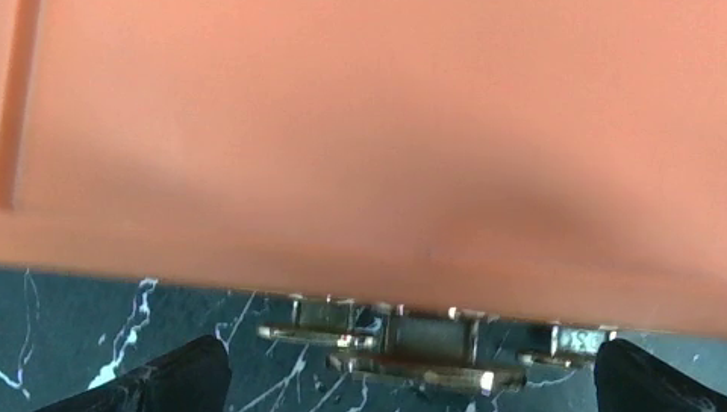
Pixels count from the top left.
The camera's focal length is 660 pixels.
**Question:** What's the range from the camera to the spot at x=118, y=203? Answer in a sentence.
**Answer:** That's 10.8 cm.

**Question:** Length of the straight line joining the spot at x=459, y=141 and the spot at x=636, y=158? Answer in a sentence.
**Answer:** My estimate is 2.6 cm.

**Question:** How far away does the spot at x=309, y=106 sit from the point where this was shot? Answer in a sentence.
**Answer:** Its depth is about 10.5 cm.

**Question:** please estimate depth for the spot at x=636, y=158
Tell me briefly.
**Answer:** Maybe 9.4 cm.

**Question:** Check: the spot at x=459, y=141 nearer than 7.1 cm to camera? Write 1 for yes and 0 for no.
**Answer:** 0

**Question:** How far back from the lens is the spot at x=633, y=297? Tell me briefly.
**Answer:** Around 8.9 cm.

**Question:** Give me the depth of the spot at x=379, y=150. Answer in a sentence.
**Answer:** The spot at x=379, y=150 sits about 10.2 cm away.

